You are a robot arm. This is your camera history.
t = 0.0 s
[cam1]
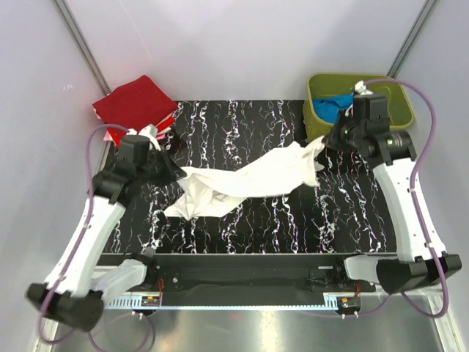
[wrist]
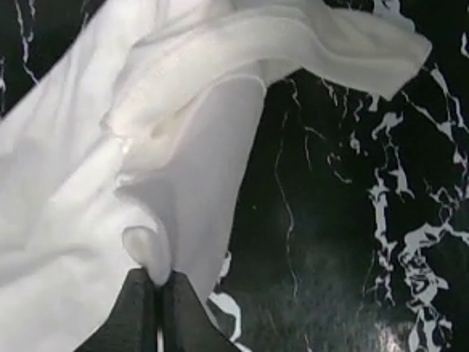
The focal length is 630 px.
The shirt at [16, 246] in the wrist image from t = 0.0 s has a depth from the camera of 0.38 meters.
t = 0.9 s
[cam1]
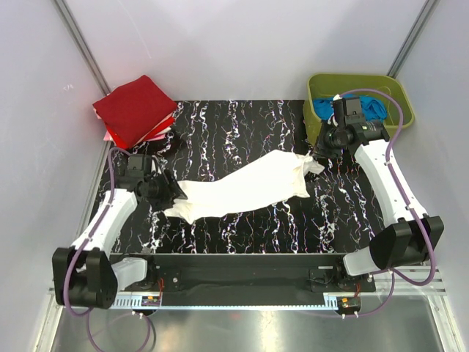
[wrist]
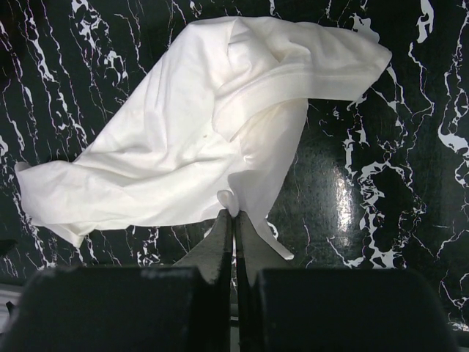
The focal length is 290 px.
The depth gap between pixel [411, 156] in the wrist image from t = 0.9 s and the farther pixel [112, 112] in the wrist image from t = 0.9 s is 0.11 meters.
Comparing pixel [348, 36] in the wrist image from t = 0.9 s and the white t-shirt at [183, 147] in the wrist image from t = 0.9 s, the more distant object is the white t-shirt at [183, 147] in the wrist image from t = 0.9 s.
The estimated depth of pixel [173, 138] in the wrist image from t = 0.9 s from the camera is 0.36 meters.
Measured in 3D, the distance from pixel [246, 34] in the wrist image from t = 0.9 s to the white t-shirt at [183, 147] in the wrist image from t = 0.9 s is 0.15 meters.
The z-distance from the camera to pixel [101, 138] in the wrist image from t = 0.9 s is 0.41 meters.
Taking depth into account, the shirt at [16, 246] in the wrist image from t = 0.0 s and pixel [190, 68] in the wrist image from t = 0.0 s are 0.18 meters apart.
